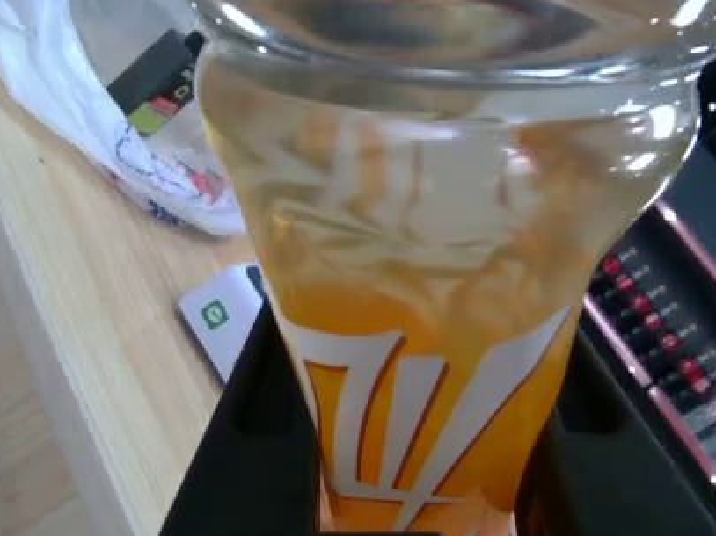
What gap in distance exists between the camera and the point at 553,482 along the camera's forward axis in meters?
0.07

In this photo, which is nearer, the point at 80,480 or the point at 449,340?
the point at 449,340

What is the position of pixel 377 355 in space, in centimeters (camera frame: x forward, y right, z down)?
(7.3, 0.2, 1.1)

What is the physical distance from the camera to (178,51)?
0.52 meters

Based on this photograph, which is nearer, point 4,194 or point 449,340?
point 449,340

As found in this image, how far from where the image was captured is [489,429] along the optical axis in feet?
0.25

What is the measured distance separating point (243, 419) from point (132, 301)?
1.104 ft

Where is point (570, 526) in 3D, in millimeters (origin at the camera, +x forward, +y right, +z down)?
(66, 25, 30)

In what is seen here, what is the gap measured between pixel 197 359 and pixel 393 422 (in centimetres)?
36.0

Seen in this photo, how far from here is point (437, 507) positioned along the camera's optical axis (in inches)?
3.25

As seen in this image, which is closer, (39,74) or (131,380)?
(131,380)

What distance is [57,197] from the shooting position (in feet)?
1.29

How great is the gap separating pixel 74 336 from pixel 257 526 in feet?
0.98

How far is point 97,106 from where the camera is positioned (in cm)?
46.2

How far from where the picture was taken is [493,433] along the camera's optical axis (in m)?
0.08

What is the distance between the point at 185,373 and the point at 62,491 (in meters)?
0.11

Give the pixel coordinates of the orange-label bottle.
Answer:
(419, 320)

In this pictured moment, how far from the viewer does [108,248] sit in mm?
406
